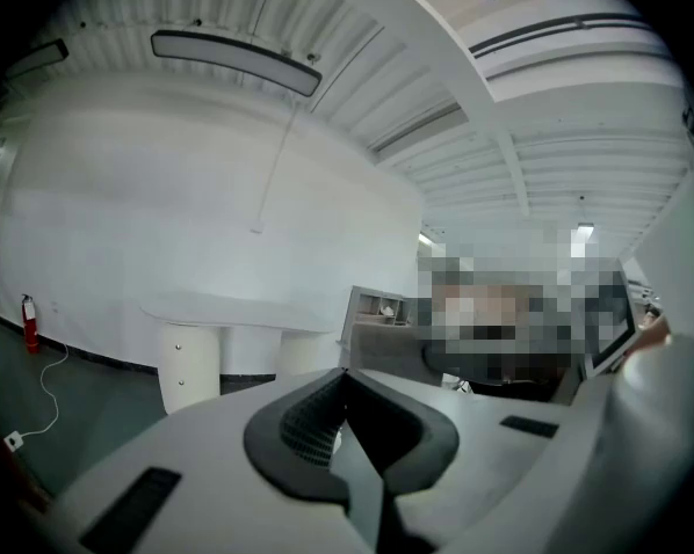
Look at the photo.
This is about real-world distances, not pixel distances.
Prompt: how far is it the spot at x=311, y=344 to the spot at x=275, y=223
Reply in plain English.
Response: Close to 0.97 metres.

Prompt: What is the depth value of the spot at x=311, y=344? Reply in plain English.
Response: That's 1.05 metres.

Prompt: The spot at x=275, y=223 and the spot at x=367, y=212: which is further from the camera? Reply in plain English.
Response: Farther: the spot at x=367, y=212

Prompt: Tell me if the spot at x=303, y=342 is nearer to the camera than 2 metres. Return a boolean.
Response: true

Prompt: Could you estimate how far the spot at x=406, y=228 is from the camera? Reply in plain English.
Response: It's roughly 2.26 metres from the lens.

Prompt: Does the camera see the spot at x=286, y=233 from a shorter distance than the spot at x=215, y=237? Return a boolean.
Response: false

